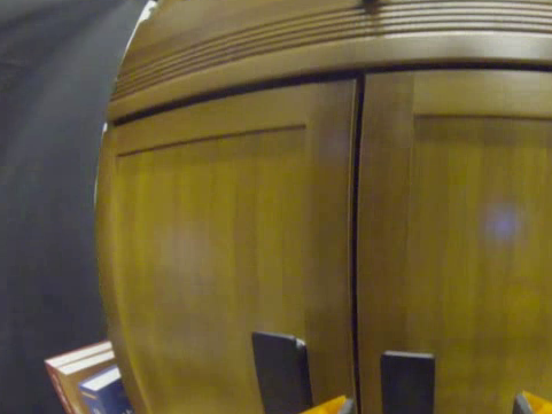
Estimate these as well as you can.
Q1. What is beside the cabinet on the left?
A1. Book-like objects, one with a blue cover

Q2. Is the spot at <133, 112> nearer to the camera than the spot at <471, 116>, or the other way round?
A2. the spot at <471, 116>

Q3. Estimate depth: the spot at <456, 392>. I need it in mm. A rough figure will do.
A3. 185 millimetres

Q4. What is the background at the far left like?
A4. A plain, dark grey surface

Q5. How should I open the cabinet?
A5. Pull a door by its dark handle

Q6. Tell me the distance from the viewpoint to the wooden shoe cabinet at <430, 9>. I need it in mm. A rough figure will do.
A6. 203 millimetres

